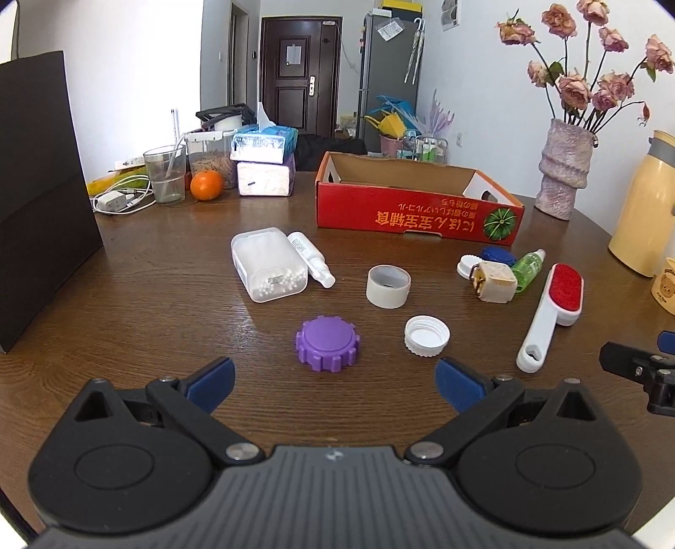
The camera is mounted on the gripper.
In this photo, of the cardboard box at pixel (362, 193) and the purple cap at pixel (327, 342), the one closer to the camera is the purple cap.
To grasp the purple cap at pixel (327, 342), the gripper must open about 5 centimetres.
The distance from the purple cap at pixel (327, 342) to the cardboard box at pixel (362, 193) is 24 centimetres.
